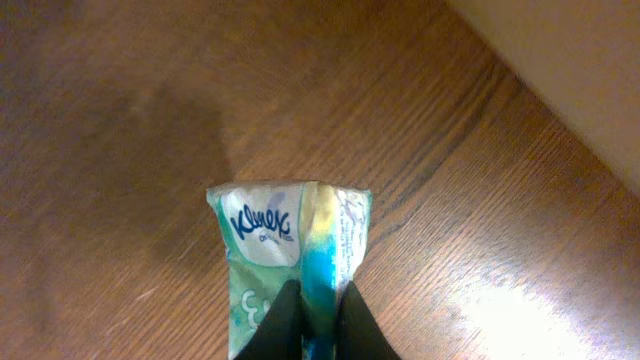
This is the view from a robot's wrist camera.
the spot at pixel (302, 64) z distance from camera (millimeters): 171
distance from the spot at pixel (302, 64) to the spot at pixel (197, 253) (millimeters): 113
relative depth the spot at pixel (295, 153) wrt the spot at pixel (299, 242) (millimeters): 86
